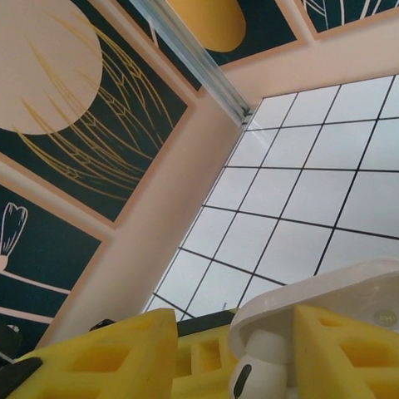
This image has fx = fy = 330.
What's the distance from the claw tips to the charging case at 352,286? I estimate 34 mm.
